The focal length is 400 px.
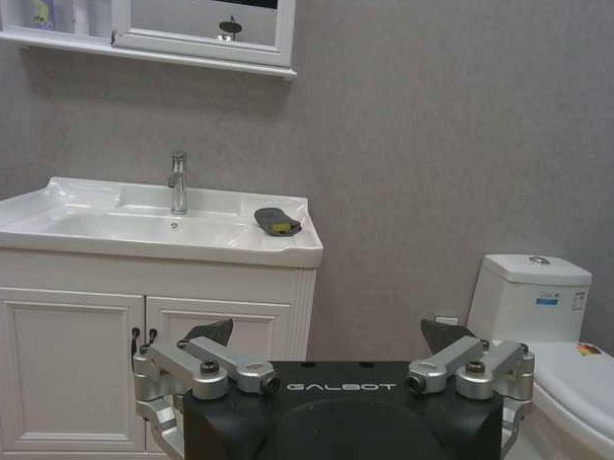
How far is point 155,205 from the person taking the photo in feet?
4.138

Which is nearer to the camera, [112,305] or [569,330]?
[112,305]

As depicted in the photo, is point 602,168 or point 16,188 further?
point 602,168

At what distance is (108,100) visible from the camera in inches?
47.21

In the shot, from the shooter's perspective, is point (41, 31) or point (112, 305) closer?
point (112, 305)

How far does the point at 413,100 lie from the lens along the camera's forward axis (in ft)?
4.241

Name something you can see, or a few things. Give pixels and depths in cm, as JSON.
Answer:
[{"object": "toilet", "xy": [546, 324], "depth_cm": 134.6}, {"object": "white washbasin", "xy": [50, 218], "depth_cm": 103.9}, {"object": "dark folded towel", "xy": [277, 221], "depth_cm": 110.7}]

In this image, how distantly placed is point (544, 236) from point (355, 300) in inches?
29.44

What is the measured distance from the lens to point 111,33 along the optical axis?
1.056m

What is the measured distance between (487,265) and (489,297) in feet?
0.367

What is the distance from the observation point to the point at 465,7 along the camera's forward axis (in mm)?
1233

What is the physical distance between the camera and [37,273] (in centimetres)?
85.0

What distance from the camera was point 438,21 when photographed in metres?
1.237

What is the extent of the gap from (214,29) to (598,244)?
155.3 centimetres

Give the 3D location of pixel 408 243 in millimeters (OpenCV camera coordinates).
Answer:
(365, 50, 1419)

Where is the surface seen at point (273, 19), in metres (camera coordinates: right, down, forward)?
(-0.096, -0.592, 1.118)

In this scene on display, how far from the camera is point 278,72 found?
3.670ft

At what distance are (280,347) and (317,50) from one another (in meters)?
0.886
